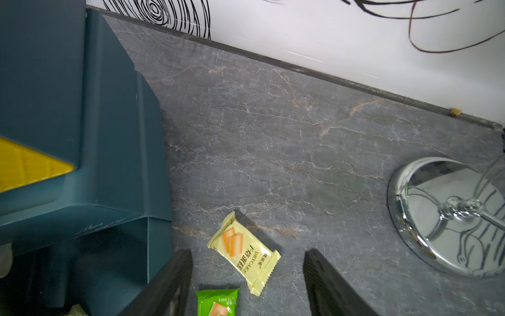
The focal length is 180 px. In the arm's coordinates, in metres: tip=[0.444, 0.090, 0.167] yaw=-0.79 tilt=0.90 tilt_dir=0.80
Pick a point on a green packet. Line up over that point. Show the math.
Green packet: at (216, 301)
Going straight down, the gripper lands at: (251, 251)
Error right in the image ~ -0.040 m
Error up in the image ~ -0.050 m
Image right, in the arm's axes = (cos(yaw), sin(yaw)) = (cos(-0.79), sin(-0.79)) = (0.704, -0.710)
Image up, in the arm's axes = (-sin(yaw), cos(yaw)) = (0.710, 0.704)
Move = error right * image right + error up * image up = -0.040 * (0.704, -0.710) + (-0.050) * (0.710, 0.704) = (-0.064, -0.007) m
Goal = tip + move = (0.444, 0.090) + (-0.064, -0.007) = (0.380, 0.083) m
Distance to move = sqrt((-0.064)**2 + (-0.007)**2) = 0.064 m
Lined up before the move (within 0.02 m)? 0.064 >= 0.02, so no
